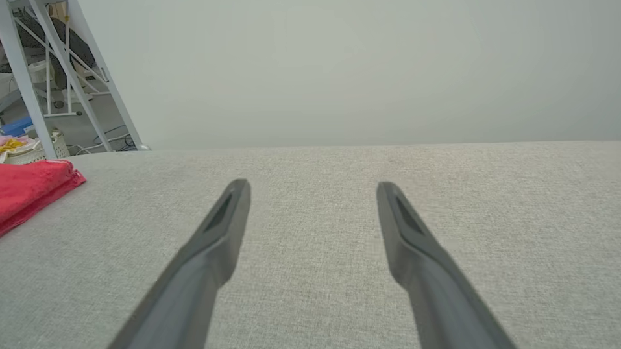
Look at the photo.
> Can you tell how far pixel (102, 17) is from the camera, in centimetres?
About 66.3 centimetres
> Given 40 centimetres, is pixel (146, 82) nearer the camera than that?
No
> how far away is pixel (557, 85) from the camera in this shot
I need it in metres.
About 0.528 metres
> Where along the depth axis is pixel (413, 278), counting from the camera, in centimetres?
About 8.0 centimetres
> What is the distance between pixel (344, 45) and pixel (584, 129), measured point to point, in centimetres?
About 45.1 centimetres
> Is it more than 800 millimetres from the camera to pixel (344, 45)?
No
